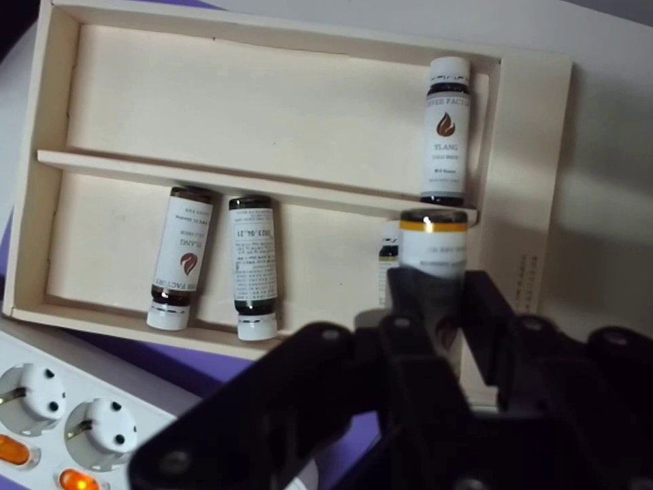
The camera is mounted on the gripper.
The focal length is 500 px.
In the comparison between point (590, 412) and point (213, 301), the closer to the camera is point (590, 412).
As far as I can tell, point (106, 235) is 30.3 centimeters from the camera.
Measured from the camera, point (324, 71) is 28.9 centimeters away.
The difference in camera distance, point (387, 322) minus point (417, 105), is -15.7 centimeters.
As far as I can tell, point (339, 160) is 28.9 centimeters from the camera.
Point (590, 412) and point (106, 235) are 28.2 centimeters apart.
